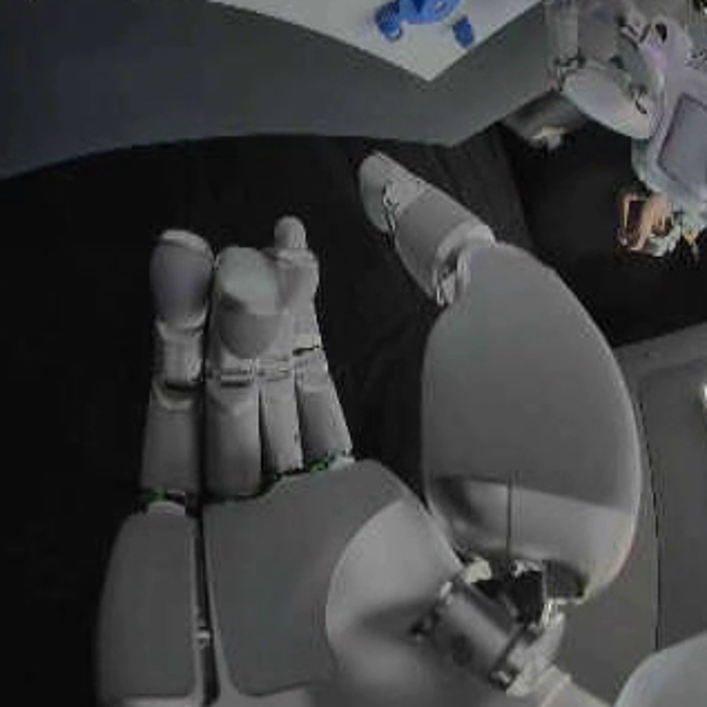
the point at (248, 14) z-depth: 13 cm
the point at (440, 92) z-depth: 37 cm
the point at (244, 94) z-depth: 21 cm
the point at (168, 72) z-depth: 15 cm
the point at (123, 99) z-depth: 14 cm
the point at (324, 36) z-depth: 18 cm
